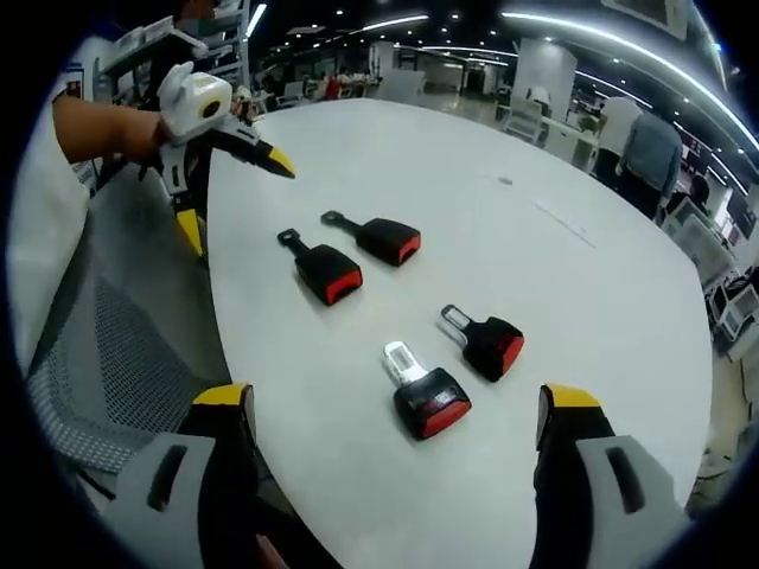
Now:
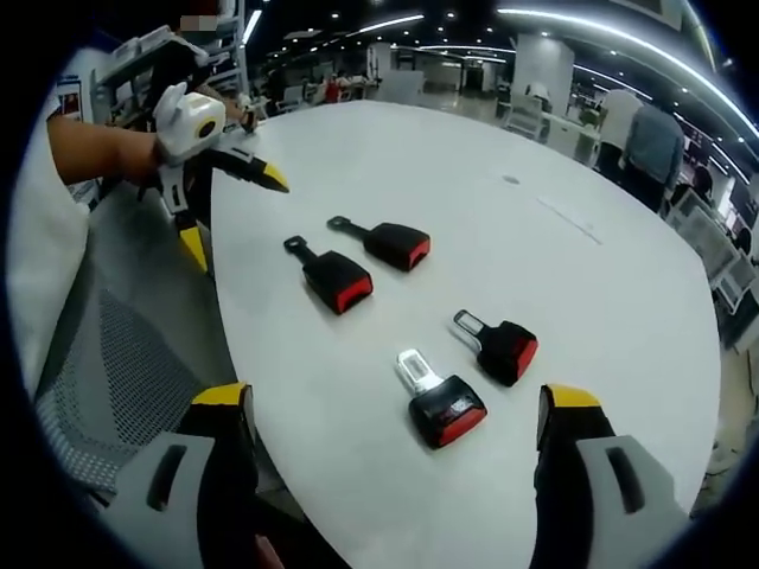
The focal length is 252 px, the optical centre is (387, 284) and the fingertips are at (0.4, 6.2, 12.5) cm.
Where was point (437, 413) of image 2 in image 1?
[420, 404]
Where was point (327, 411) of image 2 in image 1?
[315, 402]
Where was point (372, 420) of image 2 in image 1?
[358, 411]
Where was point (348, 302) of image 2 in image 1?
[337, 294]
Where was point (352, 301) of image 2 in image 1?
[342, 293]
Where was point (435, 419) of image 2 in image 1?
[419, 410]
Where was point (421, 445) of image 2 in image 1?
[406, 436]
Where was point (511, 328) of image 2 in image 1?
[498, 324]
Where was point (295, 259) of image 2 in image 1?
[288, 251]
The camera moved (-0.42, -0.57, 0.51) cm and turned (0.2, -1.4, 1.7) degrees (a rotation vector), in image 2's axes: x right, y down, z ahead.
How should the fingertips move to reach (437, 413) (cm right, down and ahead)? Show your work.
In image 1: (420, 404)
Lens distortion: too large to triangulate
Estimated depth ≈ 16.5 cm
Right of the camera ≈ 3.7 cm
Down from the camera ≈ 9.4 cm
From the fingertips = (right, down, depth) - fingertips = (3.7, 9.4, 16.5) - (0.4, 6.2, 12.5) = (3.3, 3.2, 4.0) cm
Is that point where the fingertips would close? no
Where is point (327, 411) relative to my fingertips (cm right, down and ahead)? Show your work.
In image 1: (315, 402)
Lens distortion: too large to triangulate
Estimated depth ≈ 18.9 cm
Right of the camera ≈ -5.0 cm
Down from the camera ≈ 10.8 cm
From the fingertips = (right, down, depth) - fingertips = (-5.0, 10.8, 18.9) - (0.4, 6.2, 12.5) = (-5.4, 4.6, 6.4) cm
Is that point where the fingertips would close? no
